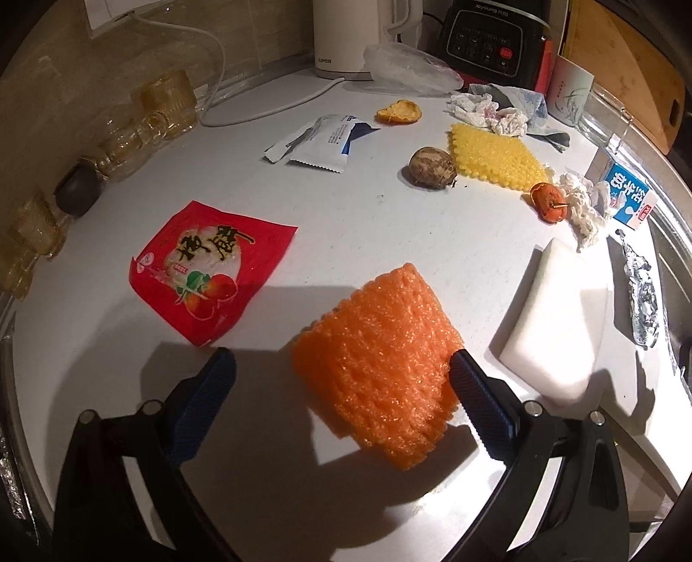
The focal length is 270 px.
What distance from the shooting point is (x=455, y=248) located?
16.3 centimetres

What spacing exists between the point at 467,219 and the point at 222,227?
177mm

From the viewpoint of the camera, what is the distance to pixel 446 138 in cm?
23.7

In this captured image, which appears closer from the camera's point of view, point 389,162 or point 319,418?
point 319,418

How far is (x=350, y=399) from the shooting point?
0.093 meters

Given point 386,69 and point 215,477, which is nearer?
point 215,477

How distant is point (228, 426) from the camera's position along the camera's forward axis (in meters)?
0.114

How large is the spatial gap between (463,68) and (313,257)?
411 mm

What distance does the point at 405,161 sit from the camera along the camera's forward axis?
21.3cm

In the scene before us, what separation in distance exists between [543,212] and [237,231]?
0.243 meters

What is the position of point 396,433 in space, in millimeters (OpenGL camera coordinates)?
(21, -58, -89)

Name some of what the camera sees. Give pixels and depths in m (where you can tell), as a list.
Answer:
- orange foam fruit net [381, 363]
- red snack wrapper [208, 268]: 0.156 m

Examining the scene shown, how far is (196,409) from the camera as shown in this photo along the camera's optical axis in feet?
0.231

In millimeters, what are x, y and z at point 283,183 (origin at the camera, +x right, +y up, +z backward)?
(-47, 80, -203)

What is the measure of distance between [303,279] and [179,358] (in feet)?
0.297

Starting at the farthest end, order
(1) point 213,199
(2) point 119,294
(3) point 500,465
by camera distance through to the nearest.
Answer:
(1) point 213,199, (2) point 119,294, (3) point 500,465

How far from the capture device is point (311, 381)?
0.331ft

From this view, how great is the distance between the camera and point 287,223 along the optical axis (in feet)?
0.589
